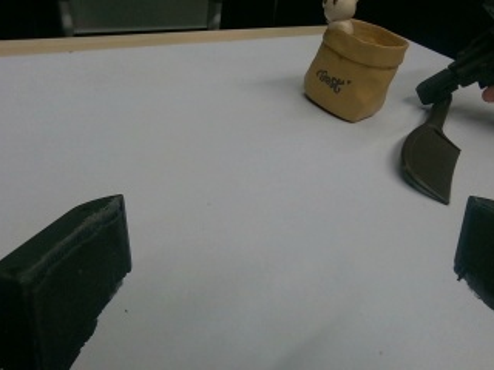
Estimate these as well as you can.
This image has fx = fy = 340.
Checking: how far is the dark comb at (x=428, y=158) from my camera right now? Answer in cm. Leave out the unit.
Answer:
29.3
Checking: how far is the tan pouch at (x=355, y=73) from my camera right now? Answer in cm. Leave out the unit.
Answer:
30.4
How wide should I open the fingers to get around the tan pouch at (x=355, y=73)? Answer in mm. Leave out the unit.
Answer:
72
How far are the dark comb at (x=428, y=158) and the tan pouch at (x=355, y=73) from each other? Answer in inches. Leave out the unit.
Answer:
3.9
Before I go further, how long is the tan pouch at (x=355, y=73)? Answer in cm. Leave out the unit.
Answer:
10.1
